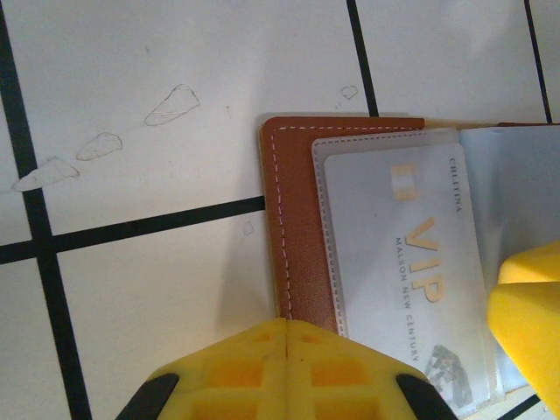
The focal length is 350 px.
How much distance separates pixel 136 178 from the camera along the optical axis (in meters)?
0.09

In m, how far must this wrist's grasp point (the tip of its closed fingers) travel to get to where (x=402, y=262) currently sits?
0.04

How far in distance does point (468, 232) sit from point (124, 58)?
0.12 m

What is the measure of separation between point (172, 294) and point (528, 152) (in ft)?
0.47

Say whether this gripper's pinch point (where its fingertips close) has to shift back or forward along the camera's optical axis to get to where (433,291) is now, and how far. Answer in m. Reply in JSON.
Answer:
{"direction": "forward", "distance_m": 0.017}

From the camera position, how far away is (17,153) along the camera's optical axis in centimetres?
7.6

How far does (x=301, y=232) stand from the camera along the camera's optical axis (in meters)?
0.10

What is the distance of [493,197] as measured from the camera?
0.424ft

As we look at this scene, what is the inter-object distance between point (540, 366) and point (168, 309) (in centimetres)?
9.8

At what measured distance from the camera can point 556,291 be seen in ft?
0.31

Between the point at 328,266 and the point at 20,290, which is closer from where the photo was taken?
the point at 20,290

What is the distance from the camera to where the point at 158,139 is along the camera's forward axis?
88 millimetres

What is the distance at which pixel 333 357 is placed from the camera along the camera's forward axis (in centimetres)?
7.1

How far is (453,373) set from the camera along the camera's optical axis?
113 millimetres

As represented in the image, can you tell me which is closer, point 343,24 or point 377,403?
point 377,403

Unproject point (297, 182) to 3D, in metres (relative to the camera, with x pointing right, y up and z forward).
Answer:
(0.005, 0.008, 0.099)

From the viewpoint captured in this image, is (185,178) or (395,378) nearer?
(395,378)

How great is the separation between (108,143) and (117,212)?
17 mm

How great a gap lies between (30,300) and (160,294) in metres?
0.03

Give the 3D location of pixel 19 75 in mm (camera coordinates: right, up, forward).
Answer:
(-58, 31, 77)

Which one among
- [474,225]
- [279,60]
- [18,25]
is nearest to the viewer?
[18,25]

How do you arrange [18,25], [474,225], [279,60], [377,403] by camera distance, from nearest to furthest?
1. [377,403]
2. [18,25]
3. [279,60]
4. [474,225]

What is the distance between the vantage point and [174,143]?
90 mm

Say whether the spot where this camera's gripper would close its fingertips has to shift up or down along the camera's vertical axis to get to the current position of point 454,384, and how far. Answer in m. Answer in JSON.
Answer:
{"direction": "down", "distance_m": 0.023}

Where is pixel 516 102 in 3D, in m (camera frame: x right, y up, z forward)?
(0.103, 0.047, 0.148)

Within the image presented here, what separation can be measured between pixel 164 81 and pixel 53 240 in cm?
4.7

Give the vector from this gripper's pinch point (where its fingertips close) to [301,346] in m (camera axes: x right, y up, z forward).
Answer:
(0.004, 0.005, -0.019)
